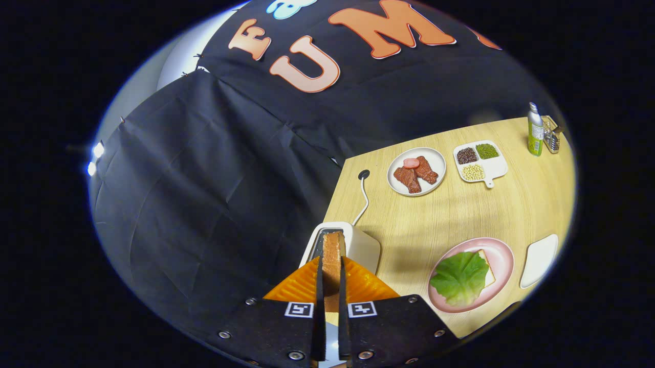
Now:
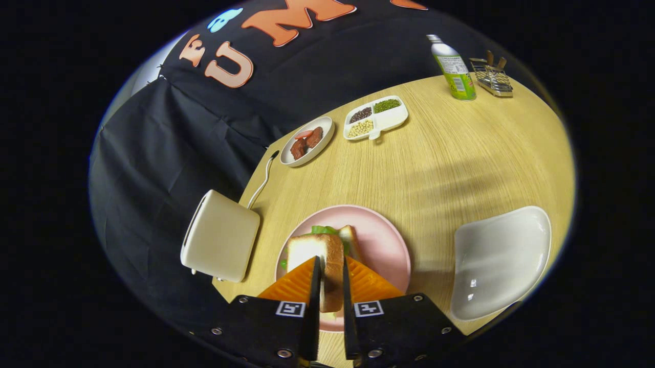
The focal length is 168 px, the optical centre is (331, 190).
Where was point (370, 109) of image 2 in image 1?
[474, 151]
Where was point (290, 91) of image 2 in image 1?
[376, 108]
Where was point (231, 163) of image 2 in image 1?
[296, 173]
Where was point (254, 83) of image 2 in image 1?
[334, 91]
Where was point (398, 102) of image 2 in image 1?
[495, 150]
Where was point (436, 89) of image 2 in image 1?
[516, 138]
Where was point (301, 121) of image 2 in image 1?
[378, 139]
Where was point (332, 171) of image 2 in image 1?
[456, 208]
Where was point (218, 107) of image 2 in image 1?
[282, 111]
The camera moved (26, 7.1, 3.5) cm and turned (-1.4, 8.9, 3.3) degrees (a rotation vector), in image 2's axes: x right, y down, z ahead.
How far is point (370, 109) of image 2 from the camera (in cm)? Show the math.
Same point in image 1: (474, 151)
Lens distortion: too large to triangulate
Depth ≈ 38.0 cm
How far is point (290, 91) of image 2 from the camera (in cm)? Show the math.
Same point in image 1: (376, 108)
Lens distortion: too large to triangulate
Depth ≈ 61.8 cm
